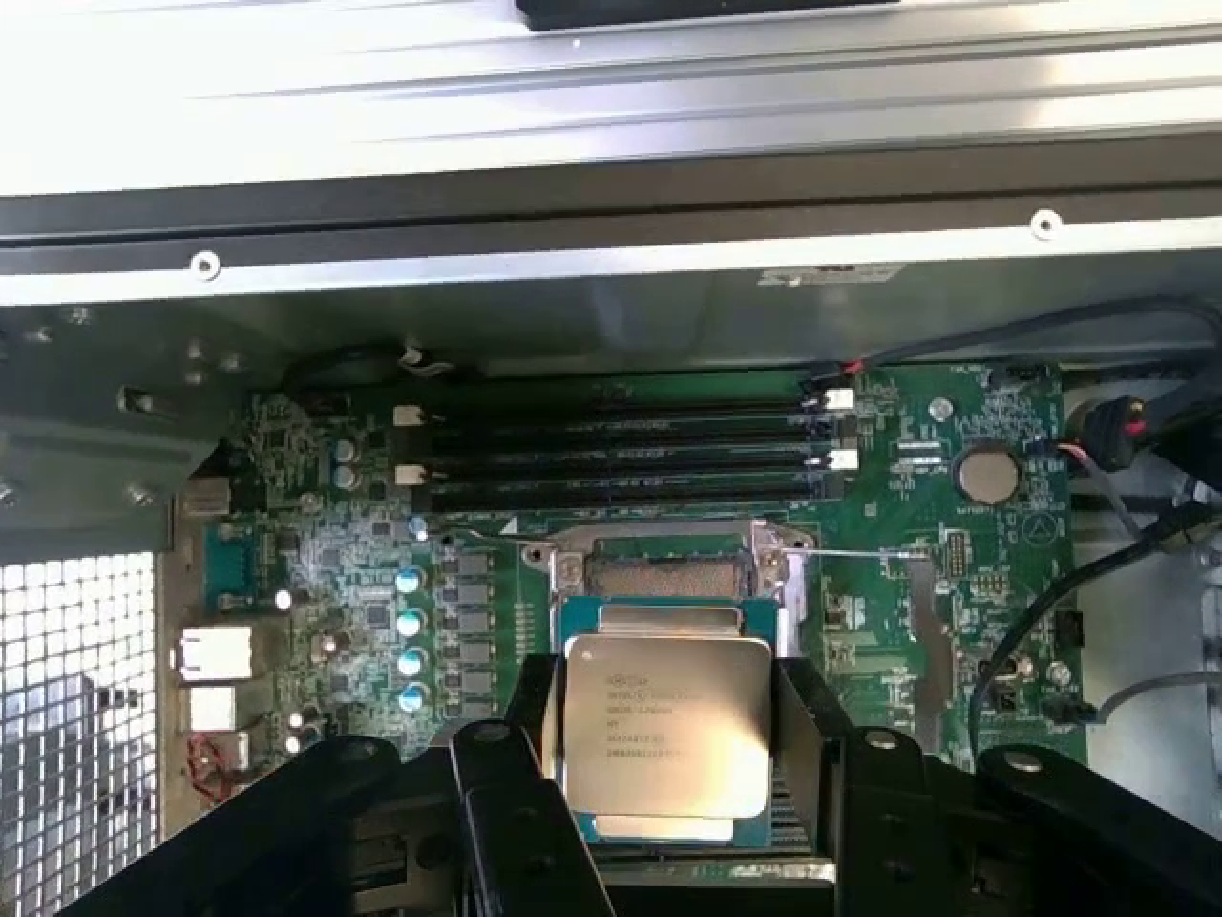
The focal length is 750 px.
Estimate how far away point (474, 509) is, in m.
0.276
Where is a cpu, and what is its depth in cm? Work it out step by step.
Position in the image: (667, 719)
Edges: (662, 839), (668, 598)
Span in pixels = sqrt((668 - 662)^2 + (839 - 598)^2) = 241 px
Real span ≈ 4.4 cm
Distance = focal length * real span / span in pixels = 750 * 4.4 / 241 = 13.7 cm
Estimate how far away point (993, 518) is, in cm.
27.1
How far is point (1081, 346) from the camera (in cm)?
25.4
